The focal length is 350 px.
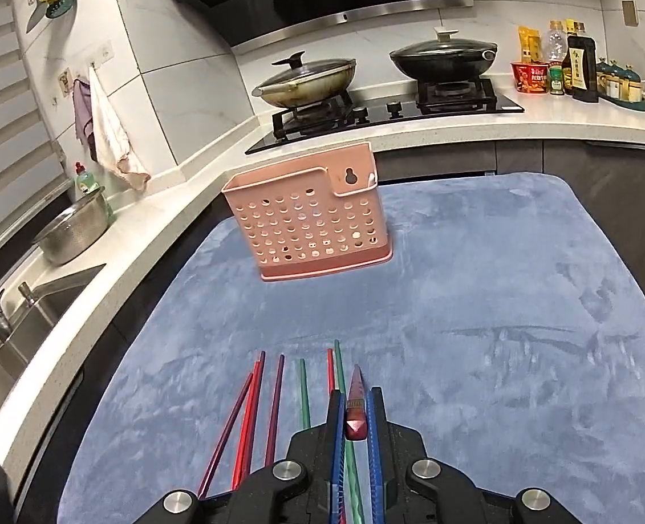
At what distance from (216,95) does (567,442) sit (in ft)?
4.30

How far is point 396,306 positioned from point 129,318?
1.561 ft

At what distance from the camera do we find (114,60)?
2.433 ft

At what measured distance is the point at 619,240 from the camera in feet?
2.41

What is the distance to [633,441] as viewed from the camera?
168 mm

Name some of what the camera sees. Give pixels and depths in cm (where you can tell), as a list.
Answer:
- red chopstick (356, 413)
- pink perforated basket (311, 222): 42.7 cm

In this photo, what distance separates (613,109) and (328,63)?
86.3 cm

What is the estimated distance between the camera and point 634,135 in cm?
55.9

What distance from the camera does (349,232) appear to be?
43.4 centimetres

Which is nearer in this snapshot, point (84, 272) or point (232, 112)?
point (84, 272)

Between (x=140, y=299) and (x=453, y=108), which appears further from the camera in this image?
(x=453, y=108)

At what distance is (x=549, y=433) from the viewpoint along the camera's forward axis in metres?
0.21

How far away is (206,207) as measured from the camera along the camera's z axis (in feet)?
2.70

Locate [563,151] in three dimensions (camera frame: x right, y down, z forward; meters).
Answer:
(0.551, -0.285, 0.666)

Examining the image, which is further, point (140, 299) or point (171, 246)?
point (171, 246)

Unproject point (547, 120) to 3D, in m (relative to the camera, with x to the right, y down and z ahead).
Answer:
(0.504, -0.354, 0.654)

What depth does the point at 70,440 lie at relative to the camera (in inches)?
14.93

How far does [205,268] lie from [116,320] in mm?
188
